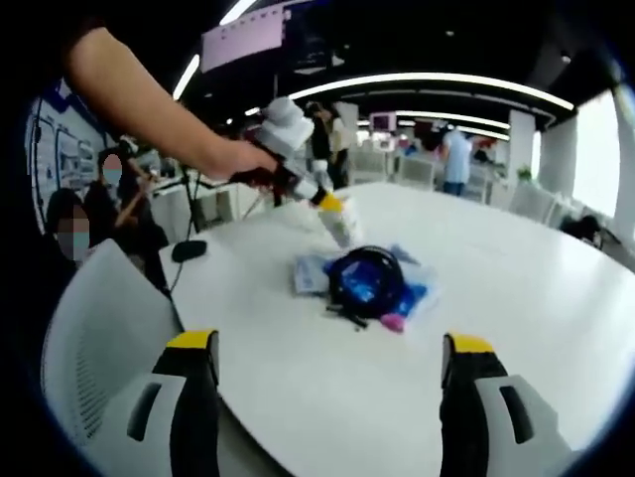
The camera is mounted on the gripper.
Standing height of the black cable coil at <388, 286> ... 0.059 m
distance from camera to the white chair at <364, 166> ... 2.783 m
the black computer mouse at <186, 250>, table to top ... 0.024 m
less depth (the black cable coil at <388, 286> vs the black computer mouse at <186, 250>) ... the black cable coil
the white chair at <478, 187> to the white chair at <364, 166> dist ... 1.698 m
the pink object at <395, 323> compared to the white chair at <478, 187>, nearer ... the pink object
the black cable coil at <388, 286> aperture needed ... 0.107 m
